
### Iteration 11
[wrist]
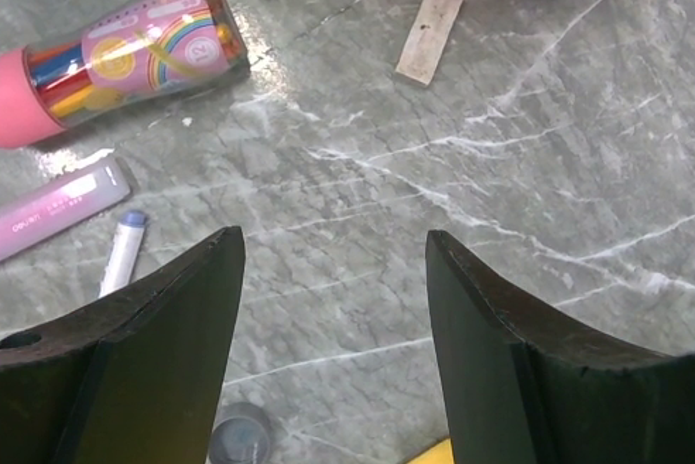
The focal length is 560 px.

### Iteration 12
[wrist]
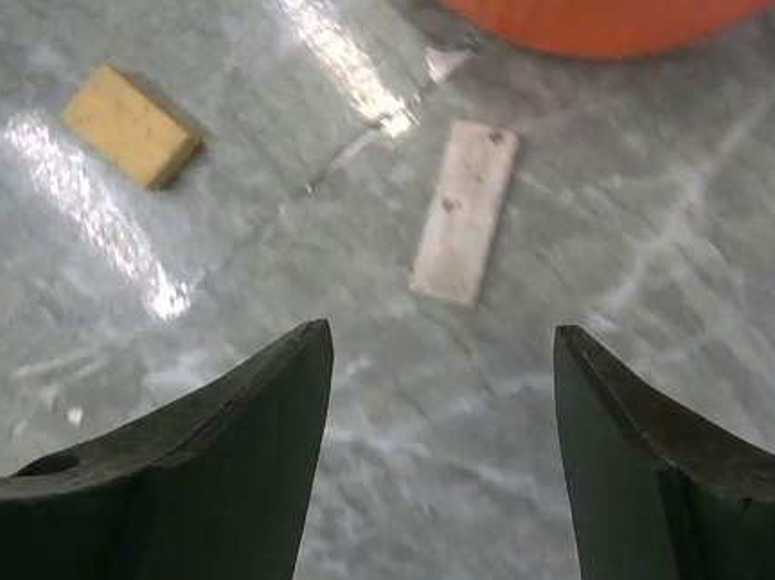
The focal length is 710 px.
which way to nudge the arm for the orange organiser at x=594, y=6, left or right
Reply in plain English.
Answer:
Confirmed: right.
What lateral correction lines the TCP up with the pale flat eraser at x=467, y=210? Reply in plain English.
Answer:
Roughly 6 millimetres to the right.
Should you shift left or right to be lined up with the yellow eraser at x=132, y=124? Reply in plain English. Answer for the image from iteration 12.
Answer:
Easy: left.
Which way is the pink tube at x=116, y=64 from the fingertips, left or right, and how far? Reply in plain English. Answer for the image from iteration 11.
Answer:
Close to 101 millimetres to the left.
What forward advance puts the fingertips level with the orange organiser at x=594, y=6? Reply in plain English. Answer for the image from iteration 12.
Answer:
Roughly 52 millimetres ahead of the tips.
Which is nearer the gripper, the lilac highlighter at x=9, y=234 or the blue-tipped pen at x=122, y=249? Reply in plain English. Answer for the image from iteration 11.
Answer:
The closer one is the blue-tipped pen.
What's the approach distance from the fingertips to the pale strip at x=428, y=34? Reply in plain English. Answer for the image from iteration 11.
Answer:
167 millimetres ahead.
